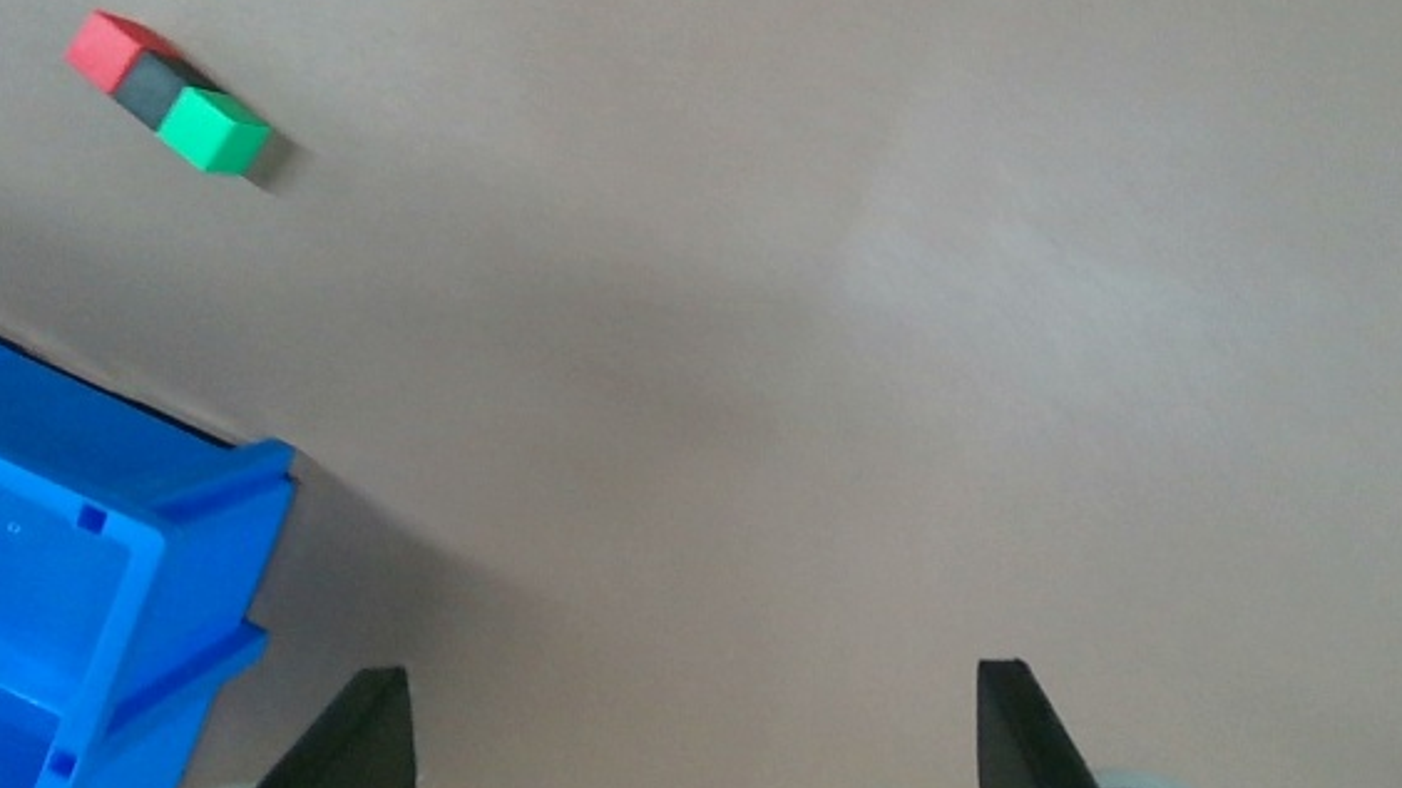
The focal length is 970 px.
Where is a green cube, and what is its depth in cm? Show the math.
Location: (210, 125)
Edge pixels: (193, 162), (235, 100)
Apparent span = √((235 - 193)² + (162 - 100)²) = 75 px
Physical span ≈ 4.5 cm
Depth = focal length × physical span / apparent span = 970 × 4.5 / 75 = 58.2 cm
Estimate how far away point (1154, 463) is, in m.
0.54
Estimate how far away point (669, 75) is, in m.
0.55
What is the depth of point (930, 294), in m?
0.54
